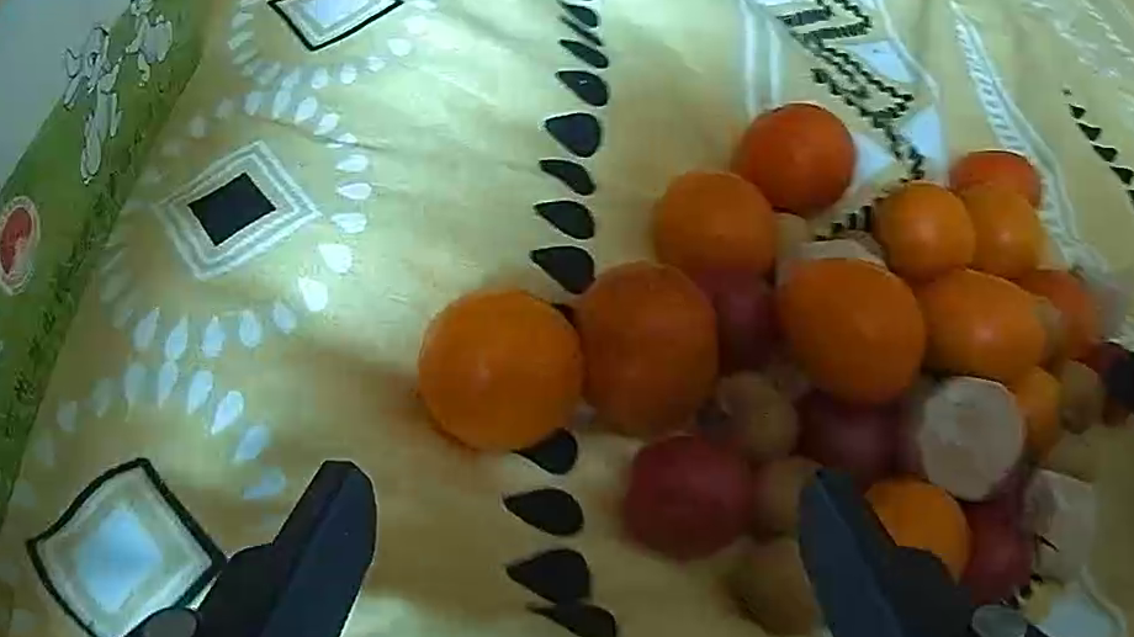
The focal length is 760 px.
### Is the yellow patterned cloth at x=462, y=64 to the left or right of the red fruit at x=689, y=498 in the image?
left

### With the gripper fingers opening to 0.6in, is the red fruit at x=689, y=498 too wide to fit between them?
yes

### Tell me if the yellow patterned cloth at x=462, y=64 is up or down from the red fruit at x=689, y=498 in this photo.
up

